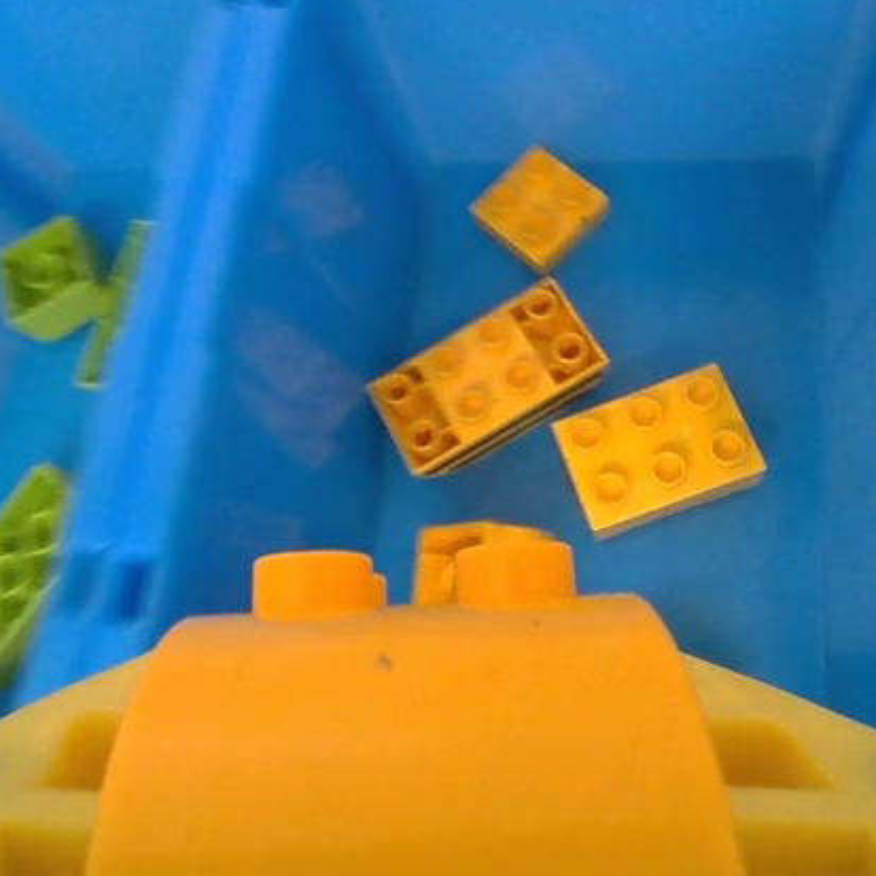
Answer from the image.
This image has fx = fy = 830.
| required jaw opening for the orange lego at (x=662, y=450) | 3cm |
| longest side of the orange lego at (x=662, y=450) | 5cm |
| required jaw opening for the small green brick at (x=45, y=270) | 4cm |
